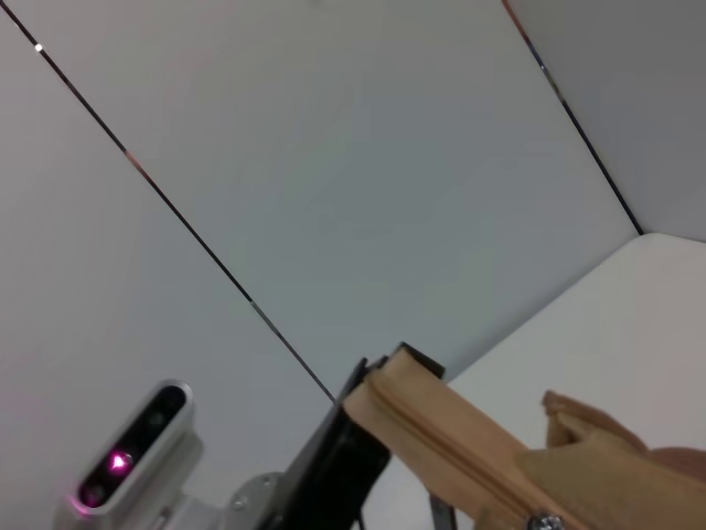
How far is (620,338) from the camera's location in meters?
0.642

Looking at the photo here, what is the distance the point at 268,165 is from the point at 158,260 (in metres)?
0.151

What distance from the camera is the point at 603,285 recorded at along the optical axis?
0.738 metres

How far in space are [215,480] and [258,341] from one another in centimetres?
17.0

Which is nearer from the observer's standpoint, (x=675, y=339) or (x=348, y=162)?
(x=675, y=339)

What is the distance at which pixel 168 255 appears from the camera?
696 millimetres

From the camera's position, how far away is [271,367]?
74.4cm

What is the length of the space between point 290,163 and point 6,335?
13.23 inches

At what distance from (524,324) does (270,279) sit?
0.966 feet

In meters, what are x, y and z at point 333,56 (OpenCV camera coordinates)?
(-0.027, -0.212, 0.678)

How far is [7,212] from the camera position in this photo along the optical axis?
657 mm

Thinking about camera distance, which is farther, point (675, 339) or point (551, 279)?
point (551, 279)

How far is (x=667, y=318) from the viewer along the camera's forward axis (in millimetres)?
622

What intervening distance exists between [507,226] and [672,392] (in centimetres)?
27.0

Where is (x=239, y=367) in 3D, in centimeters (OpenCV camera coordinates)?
(-13.3, 11.1, 73.7)

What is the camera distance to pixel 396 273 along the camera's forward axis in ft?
2.442

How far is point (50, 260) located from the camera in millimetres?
675

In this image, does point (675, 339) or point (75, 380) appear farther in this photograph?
point (75, 380)

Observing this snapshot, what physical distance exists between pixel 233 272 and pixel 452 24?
1.130ft

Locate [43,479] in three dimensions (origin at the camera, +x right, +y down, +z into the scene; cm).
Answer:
(-33.9, 22.8, 72.1)

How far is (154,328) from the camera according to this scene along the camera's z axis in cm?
71.1
